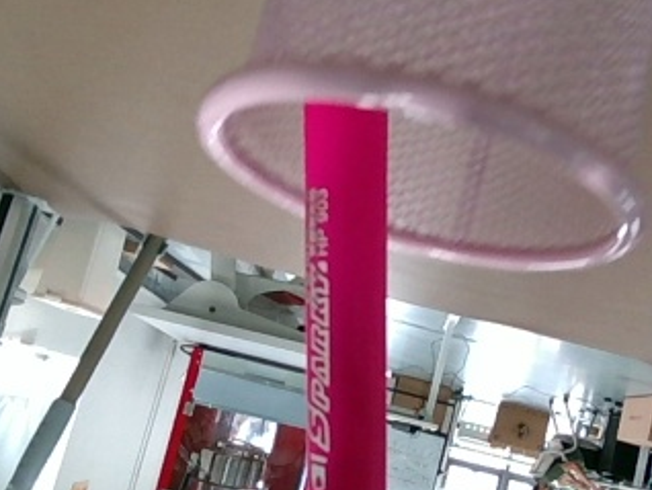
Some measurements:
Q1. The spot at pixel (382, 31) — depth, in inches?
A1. 4.8 in.

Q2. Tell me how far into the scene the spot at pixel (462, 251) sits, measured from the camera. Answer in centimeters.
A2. 19.4 cm.

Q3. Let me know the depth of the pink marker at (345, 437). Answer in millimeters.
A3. 132 mm.

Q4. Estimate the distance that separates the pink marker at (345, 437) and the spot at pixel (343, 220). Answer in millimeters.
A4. 37 mm.

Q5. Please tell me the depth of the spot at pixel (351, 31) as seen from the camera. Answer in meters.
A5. 0.123 m.

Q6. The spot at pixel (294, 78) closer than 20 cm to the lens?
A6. Yes.

